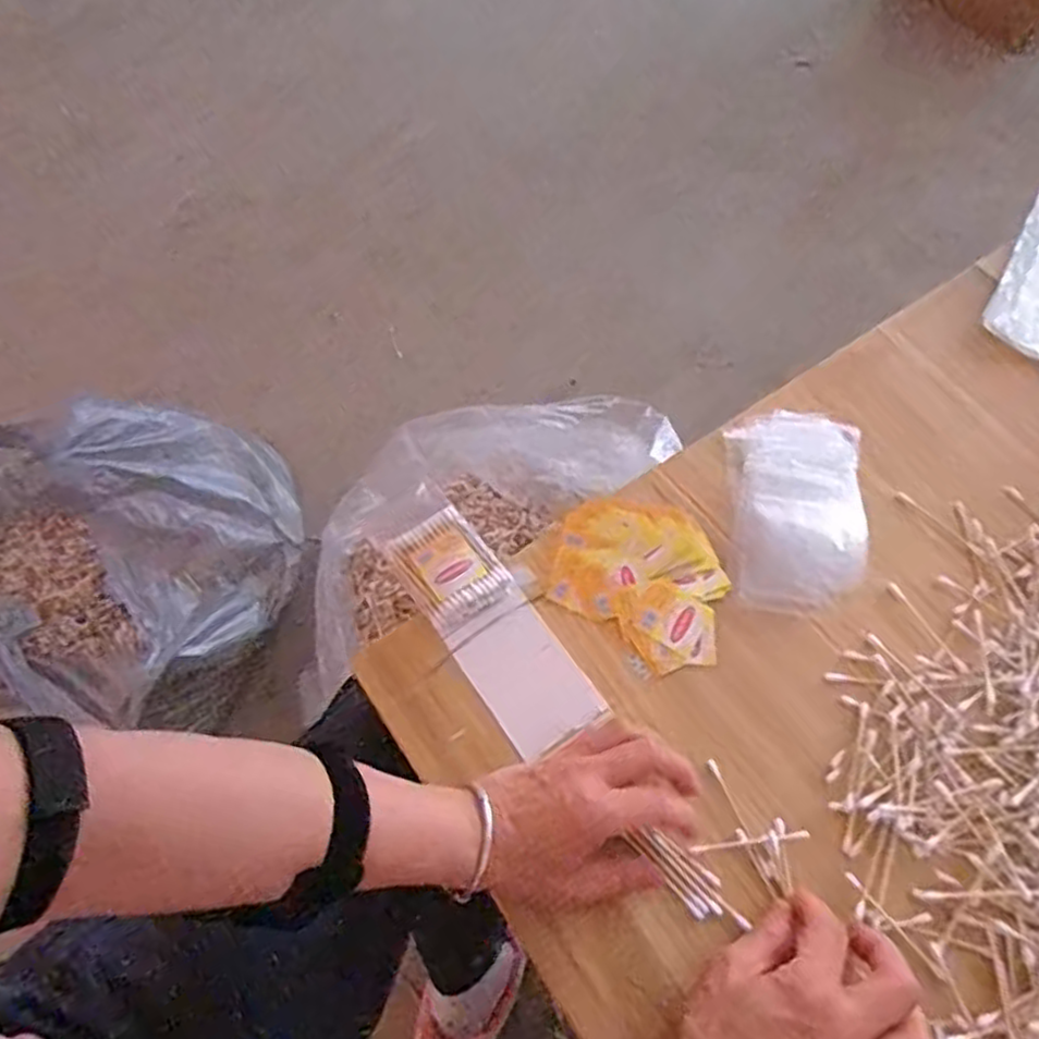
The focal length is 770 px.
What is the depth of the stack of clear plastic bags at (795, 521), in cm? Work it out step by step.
Edges: (795, 412), (795, 610)
Physical size ≈ 13.6 cm
Size in the image = 610 − 412 = 198 px
Depth = focal length × physical size / size in the image = 770 × 13.6 / 198 = 52.9 cm
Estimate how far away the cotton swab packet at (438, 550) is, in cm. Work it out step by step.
Edges: (393, 506), (482, 612)
Physical size ≈ 8.9 cm
Size in the image = √((482 − 393)² + (612 − 506)²) = 138 px
Depth = focal length × physical size / size in the image = 770 × 8.9 / 138 = 49.7 cm
